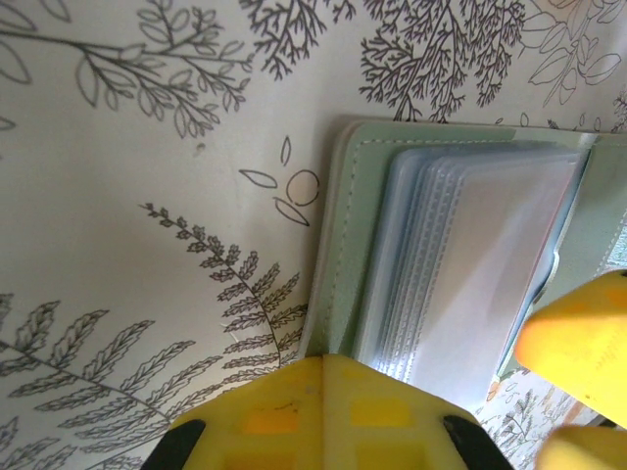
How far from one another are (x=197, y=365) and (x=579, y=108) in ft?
0.439

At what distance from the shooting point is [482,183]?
8.3cm

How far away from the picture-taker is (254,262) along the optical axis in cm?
7.4

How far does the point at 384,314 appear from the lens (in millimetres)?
93

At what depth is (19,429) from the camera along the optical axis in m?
0.061

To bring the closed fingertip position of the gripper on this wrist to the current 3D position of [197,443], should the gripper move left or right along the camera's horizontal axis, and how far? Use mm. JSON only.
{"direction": "left", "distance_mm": 20}

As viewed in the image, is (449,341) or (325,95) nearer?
(325,95)

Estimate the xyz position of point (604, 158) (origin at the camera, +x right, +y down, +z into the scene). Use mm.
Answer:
(104, -28, 136)

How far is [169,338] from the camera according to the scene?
0.070 m

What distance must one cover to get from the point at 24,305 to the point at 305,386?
0.049m

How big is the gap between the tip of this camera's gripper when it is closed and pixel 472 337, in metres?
0.048

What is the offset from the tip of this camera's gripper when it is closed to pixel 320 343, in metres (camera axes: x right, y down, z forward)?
(-0.001, -0.009, -0.004)

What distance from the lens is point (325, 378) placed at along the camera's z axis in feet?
0.255

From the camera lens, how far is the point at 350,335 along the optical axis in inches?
3.68

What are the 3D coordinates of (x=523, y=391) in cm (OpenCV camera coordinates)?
(11.6, 8.7, 21.2)

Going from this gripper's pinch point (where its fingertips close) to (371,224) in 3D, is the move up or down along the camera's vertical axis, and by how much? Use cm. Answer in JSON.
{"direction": "up", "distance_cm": 3.7}

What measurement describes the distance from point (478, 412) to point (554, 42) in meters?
0.161

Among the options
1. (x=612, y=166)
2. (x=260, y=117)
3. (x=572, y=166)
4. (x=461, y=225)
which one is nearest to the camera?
(x=260, y=117)

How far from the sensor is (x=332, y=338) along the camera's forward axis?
9.0 cm

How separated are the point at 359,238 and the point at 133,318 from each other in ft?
0.151

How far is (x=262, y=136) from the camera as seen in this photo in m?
0.064

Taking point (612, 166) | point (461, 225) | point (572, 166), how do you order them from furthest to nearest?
point (612, 166) > point (572, 166) > point (461, 225)

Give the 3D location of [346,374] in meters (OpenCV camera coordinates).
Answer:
(0.006, 0.029, 0.080)

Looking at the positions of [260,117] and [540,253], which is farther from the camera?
[540,253]

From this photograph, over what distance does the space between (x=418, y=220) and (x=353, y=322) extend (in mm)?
29

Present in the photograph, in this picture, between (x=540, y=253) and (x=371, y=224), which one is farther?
(x=540, y=253)
